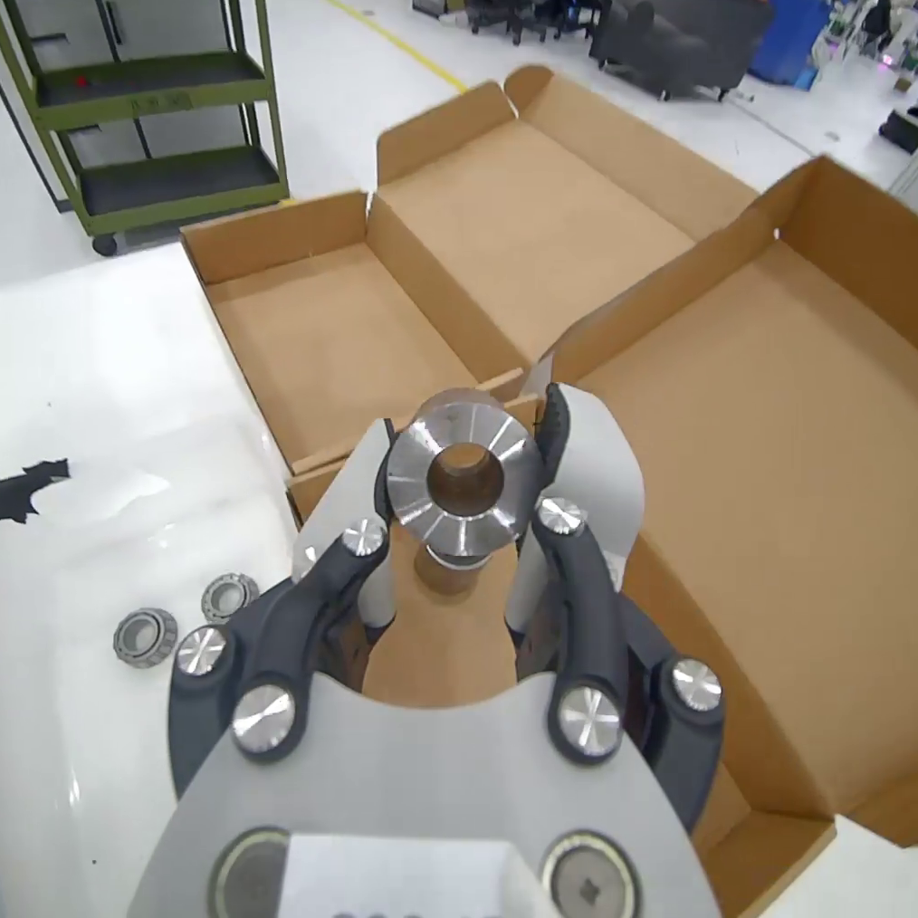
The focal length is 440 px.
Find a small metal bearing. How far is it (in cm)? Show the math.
Pixel: (145, 637)
Edge pixels: (145, 608), (145, 667)
Span in pixels = 667 - 608 = 59 px
Physical span ≈ 3.7 cm
Distance = focal length * physical span / span in pixels = 440 * 3.7 / 59 = 27.6 cm
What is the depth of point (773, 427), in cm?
26.2
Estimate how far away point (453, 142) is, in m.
0.498
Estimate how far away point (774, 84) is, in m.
3.115
